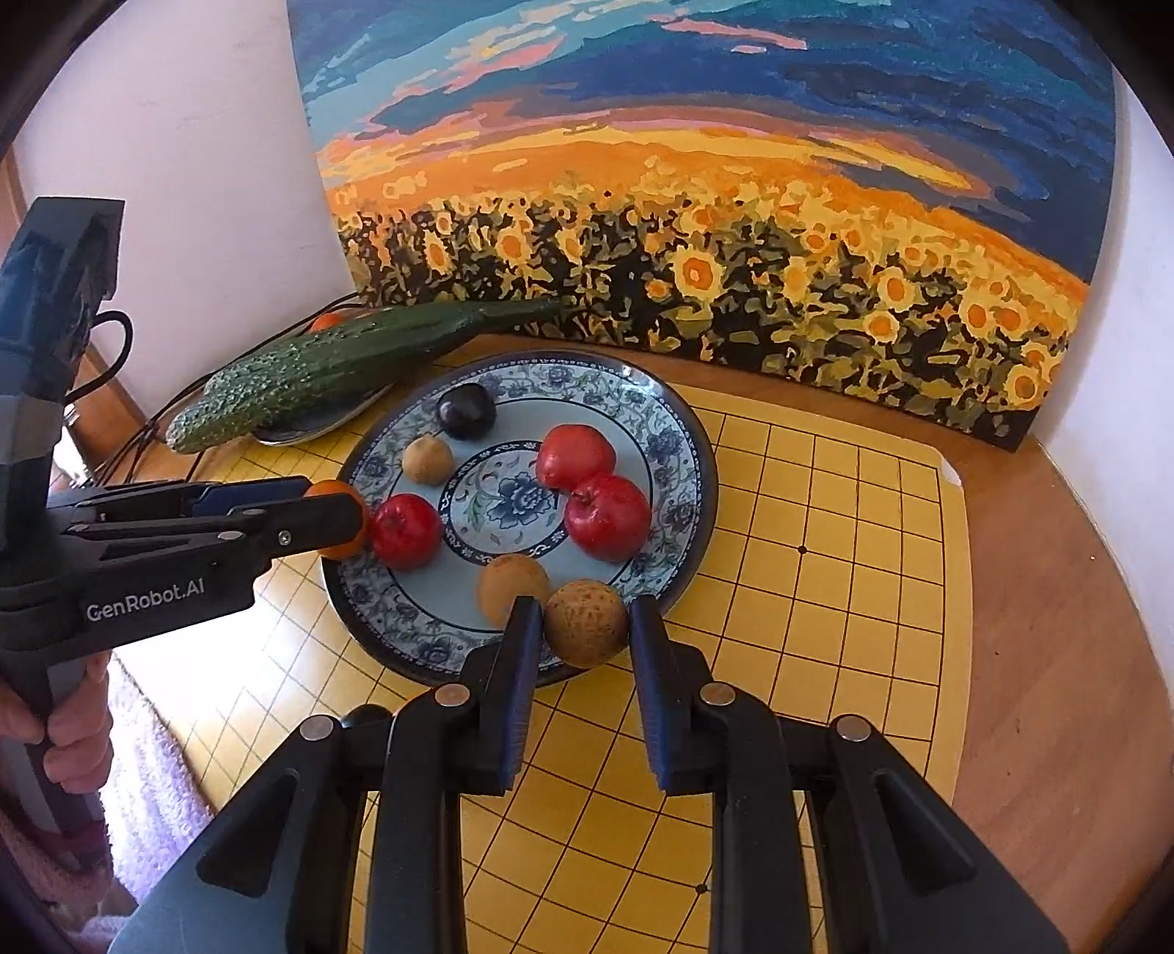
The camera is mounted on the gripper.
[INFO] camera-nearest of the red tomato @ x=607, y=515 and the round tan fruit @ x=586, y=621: The round tan fruit
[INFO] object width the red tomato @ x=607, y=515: 31 millimetres
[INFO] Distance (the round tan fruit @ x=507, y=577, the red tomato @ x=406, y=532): 47 millimetres
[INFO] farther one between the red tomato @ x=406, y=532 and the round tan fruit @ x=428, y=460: The round tan fruit
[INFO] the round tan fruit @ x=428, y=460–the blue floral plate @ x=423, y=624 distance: 73 millimetres
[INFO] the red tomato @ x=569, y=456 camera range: 172 millimetres
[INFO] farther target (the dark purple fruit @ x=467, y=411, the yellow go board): The dark purple fruit
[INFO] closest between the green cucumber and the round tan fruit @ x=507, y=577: The round tan fruit
